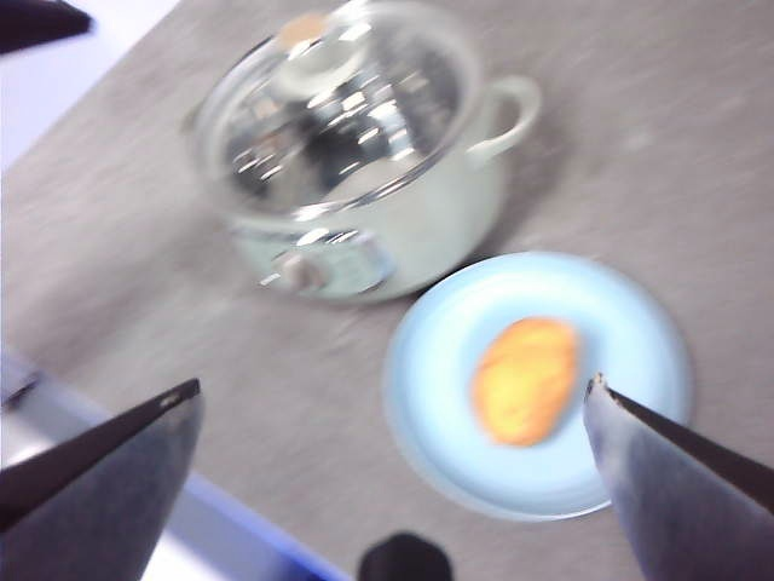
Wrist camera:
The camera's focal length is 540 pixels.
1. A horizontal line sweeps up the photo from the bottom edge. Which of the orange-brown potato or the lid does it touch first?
The orange-brown potato.
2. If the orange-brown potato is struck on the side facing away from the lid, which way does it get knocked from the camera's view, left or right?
Left.
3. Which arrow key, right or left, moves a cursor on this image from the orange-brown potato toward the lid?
Left.
